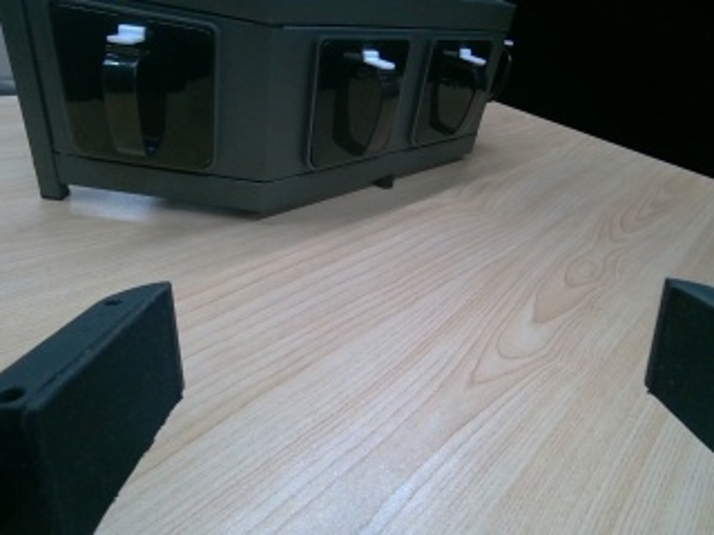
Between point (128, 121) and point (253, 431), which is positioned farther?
point (128, 121)

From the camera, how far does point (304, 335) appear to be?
0.804ft

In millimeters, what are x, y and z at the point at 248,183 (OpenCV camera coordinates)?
(-70, -54, 314)

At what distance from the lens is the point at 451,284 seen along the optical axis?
304 millimetres

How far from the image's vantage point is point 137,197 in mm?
340

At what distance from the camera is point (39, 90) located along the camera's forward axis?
27.8cm

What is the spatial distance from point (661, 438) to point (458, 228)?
0.637ft

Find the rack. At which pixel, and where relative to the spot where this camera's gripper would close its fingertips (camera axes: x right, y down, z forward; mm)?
(255, 101), offset (-70, -105, 170)

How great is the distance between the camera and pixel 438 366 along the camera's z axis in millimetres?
241

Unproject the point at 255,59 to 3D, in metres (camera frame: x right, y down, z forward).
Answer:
(-0.057, -0.116, 0.270)

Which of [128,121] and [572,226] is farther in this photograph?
[572,226]

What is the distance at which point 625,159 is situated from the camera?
23.08 inches

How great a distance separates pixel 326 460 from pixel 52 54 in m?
0.261

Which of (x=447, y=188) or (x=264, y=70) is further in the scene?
(x=447, y=188)

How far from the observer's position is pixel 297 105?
0.300 metres

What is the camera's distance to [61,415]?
0.062 m

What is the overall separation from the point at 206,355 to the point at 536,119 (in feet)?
2.061

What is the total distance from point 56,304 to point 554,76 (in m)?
1.029
